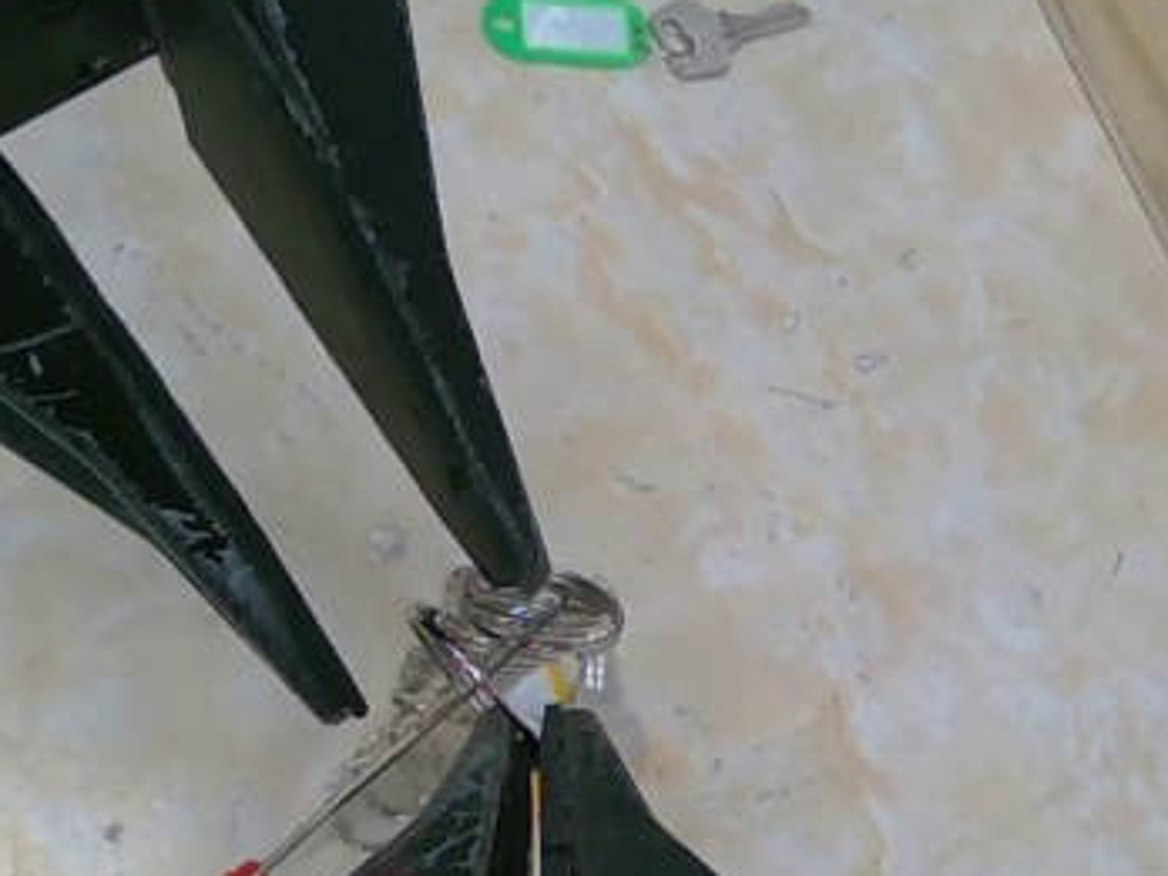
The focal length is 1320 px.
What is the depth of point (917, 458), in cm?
36.3
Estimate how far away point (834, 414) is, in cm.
36.0
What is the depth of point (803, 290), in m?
0.368
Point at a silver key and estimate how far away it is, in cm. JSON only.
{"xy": [696, 38], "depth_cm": 38.1}
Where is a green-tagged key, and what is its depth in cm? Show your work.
Location: (538, 25)
Endpoints: (483, 21), (647, 33)
Size in the image = √((647 - 483)² + (33 - 21)²) = 164 px
True size ≈ 4.7 cm
Depth = focal length × true size / size in the image = 1320 × 4.7 / 164 = 37.8 cm
